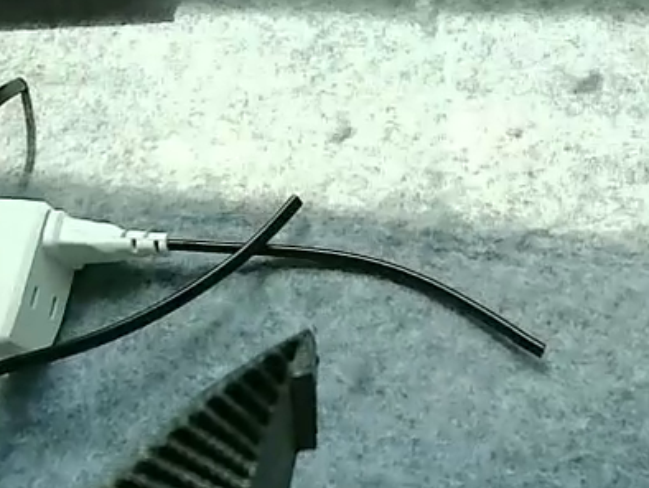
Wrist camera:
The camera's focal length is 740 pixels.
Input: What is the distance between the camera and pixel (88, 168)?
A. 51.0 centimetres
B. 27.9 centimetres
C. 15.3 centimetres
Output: B
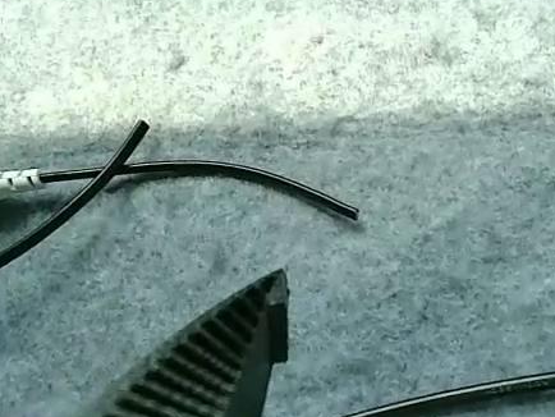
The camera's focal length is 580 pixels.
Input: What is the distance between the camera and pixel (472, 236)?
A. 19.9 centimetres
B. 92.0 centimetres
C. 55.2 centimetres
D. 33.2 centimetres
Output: A
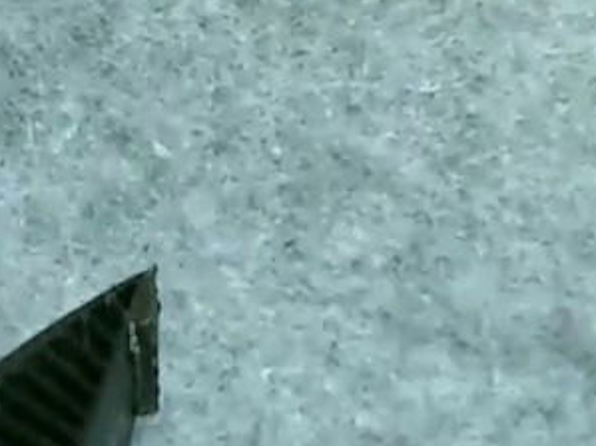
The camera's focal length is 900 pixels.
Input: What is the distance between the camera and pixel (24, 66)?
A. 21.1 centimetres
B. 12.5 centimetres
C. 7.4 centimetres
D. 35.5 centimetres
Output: B
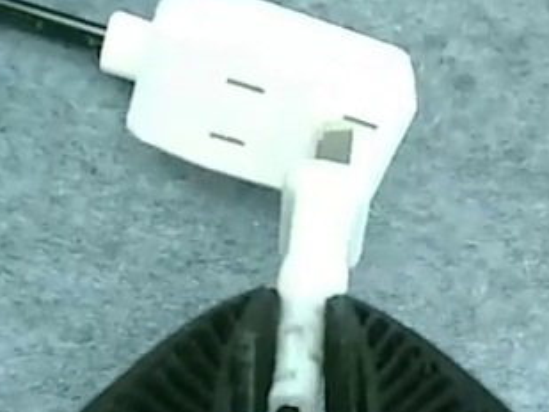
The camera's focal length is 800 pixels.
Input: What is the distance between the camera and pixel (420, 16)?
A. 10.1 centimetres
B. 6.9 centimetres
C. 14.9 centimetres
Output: C
